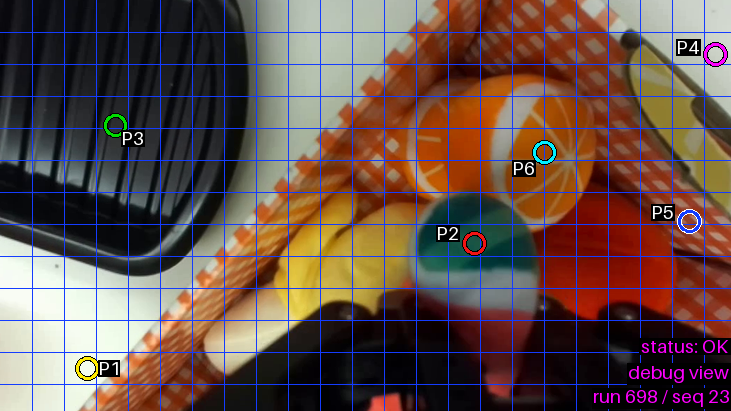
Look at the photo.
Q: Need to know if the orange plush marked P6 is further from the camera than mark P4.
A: No.
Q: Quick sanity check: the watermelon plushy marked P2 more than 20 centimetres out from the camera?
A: No.
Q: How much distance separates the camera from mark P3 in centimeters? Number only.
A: 26.0
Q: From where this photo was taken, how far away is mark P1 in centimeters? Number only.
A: 29.7
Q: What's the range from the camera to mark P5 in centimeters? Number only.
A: 20.7
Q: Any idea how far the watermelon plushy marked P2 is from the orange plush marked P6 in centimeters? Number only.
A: 5.8
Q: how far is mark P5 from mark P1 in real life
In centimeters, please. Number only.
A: 31.8
